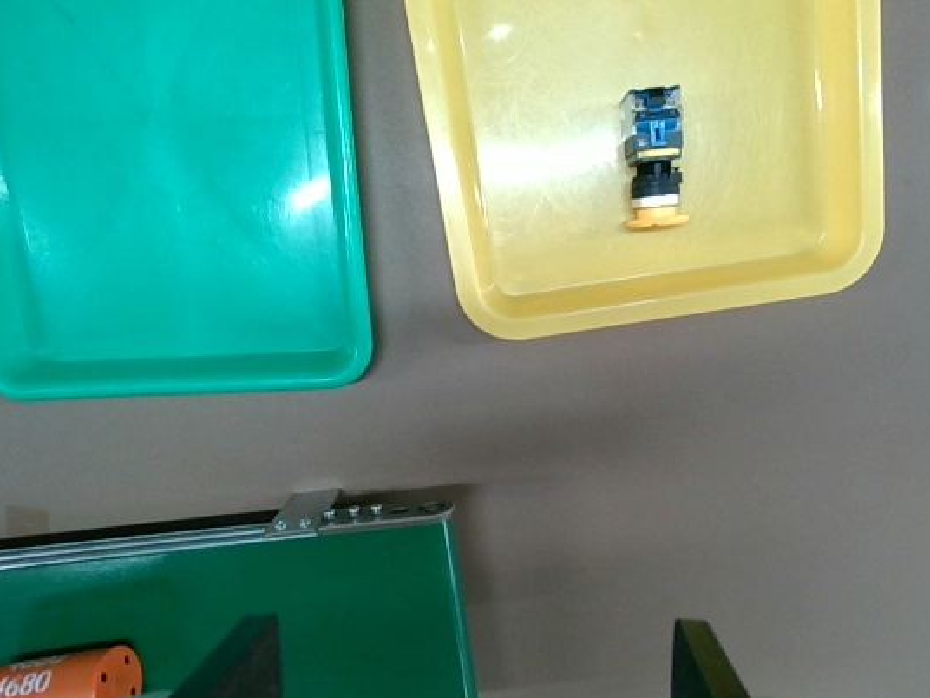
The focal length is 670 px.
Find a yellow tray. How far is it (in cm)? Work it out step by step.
Location: (531, 58)
Opposite edges: (434, 156), (882, 147)
Size in the image = √((882 − 434)² + (156 − 147)²) = 448 px
True size ≈ 26.9 cm
Distance = focal length × true size ÷ size in the image = 670 × 26.9 ÷ 448 = 40.2 cm
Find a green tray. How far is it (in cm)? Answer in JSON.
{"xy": [165, 245], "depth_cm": 42.9}
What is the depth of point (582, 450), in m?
0.47
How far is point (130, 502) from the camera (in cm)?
47.1
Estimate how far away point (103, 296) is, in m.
0.44
